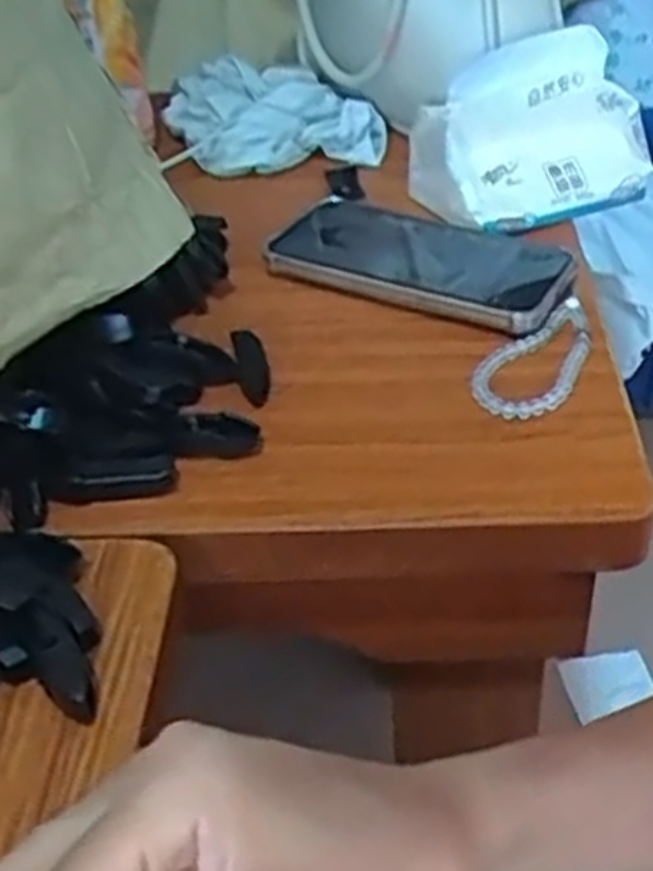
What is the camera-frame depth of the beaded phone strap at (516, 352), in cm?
53.9
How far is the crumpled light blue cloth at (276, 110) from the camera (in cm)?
73.8
